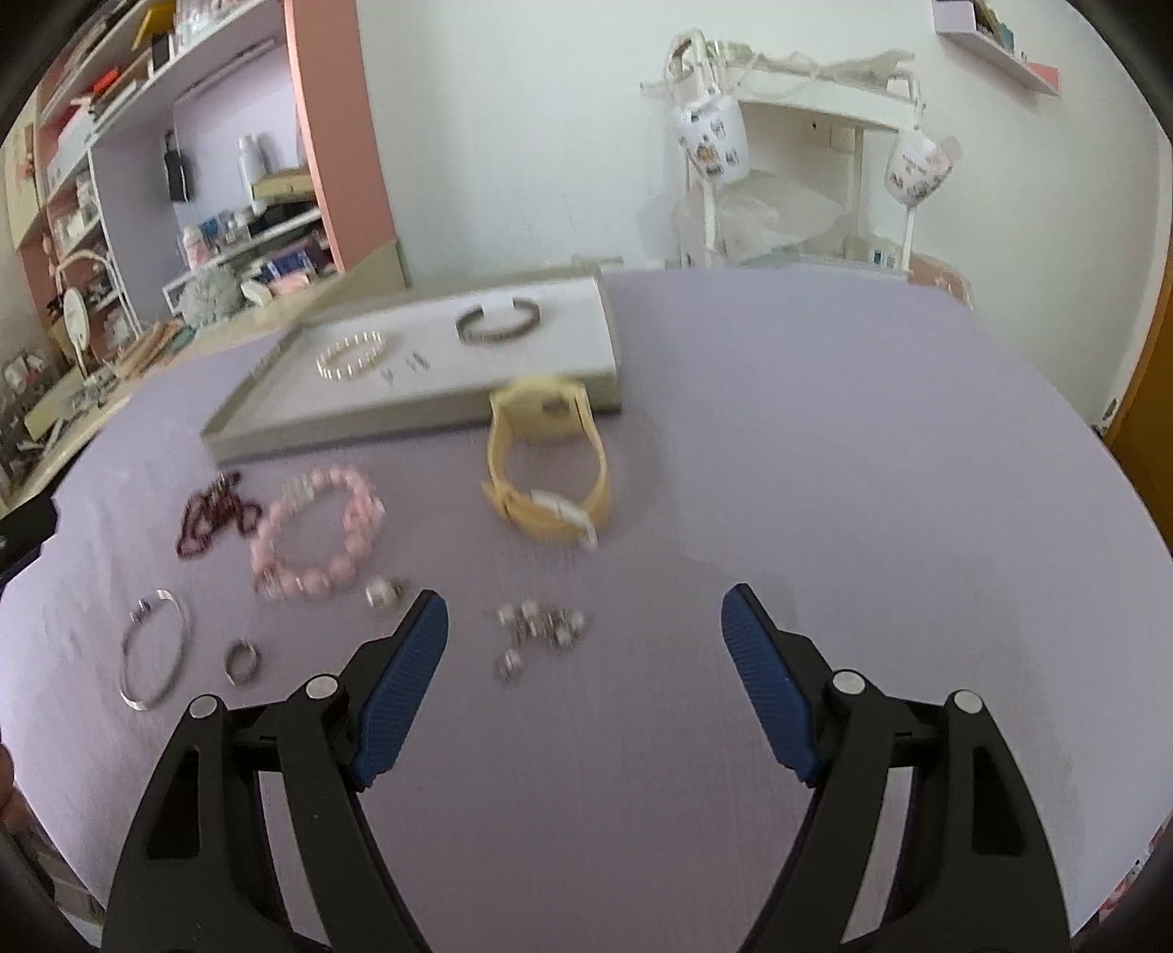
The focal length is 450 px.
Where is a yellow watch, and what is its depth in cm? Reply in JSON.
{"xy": [535, 408], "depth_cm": 20.8}
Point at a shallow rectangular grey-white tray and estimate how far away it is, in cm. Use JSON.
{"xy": [283, 408], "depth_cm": 28.7}
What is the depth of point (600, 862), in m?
0.096
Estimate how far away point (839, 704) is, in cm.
6.4
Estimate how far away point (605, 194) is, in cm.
75.4
